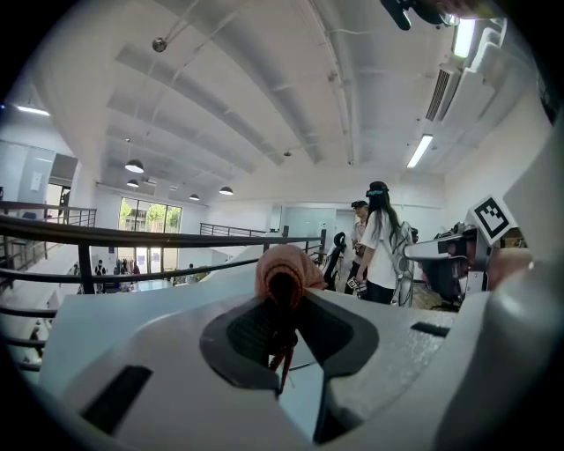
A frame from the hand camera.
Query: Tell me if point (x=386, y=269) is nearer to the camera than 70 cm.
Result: no
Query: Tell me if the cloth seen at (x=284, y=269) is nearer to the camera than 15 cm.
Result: yes
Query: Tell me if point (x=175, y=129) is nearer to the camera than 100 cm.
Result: no
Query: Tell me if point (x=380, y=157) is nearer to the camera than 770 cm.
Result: yes
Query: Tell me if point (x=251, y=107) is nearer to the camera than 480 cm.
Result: yes
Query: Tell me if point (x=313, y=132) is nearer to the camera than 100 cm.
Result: no
